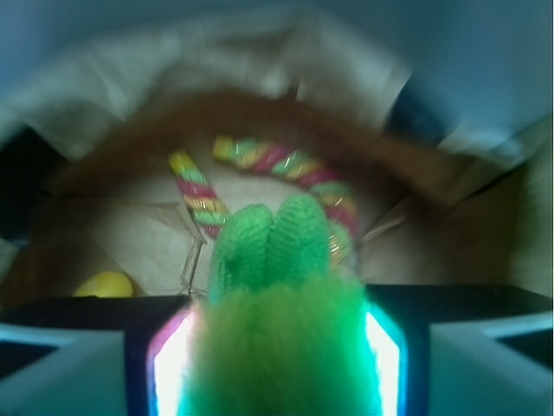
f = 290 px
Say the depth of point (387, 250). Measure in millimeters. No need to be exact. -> 187 mm from the camera.
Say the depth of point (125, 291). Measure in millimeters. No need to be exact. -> I'd say 164 mm.
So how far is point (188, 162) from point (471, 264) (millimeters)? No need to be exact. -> About 190 mm apart.
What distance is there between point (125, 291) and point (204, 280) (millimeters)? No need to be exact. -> I'd say 46 mm.
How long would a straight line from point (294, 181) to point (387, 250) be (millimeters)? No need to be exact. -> Estimated: 76 mm.
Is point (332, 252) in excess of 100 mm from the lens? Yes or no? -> yes
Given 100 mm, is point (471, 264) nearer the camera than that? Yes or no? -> no
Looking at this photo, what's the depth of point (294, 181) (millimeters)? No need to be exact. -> 184 mm from the camera.
